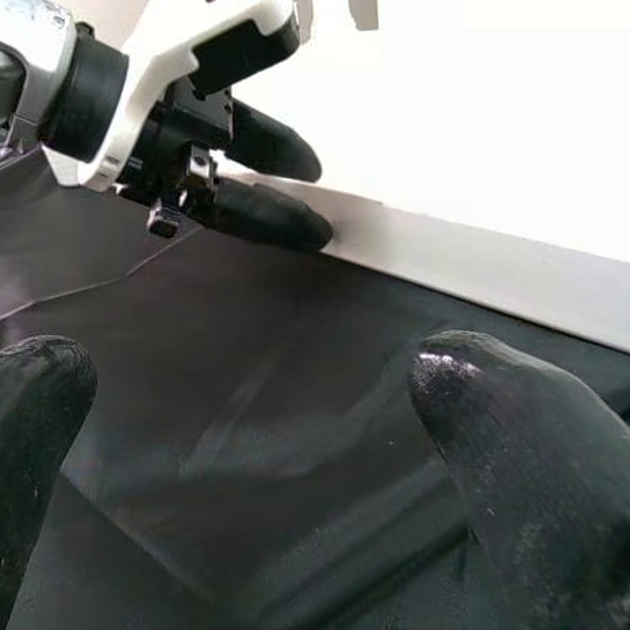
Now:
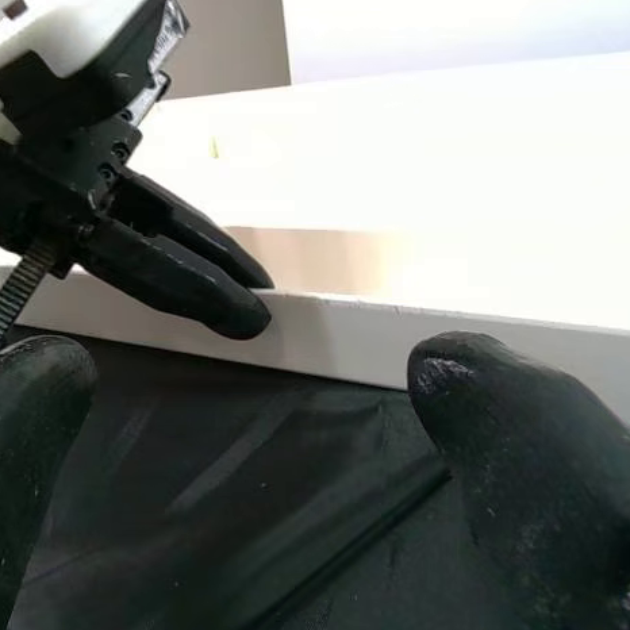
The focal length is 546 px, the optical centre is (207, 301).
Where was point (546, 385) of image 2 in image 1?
on the gripper
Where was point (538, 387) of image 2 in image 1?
on the gripper
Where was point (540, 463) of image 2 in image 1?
on the gripper
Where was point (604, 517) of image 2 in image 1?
on the gripper
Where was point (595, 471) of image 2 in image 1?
on the gripper
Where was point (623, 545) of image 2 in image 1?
on the gripper
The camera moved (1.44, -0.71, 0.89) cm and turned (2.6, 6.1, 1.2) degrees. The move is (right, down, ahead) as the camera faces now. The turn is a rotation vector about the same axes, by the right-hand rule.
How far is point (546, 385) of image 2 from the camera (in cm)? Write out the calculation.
Match in image 1: it moves with the camera, so can't triangulate
Depth by eye ~ 7.1 cm
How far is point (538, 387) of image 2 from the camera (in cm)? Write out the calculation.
Match in image 1: it moves with the camera, so can't triangulate
Depth by eye ~ 7.2 cm
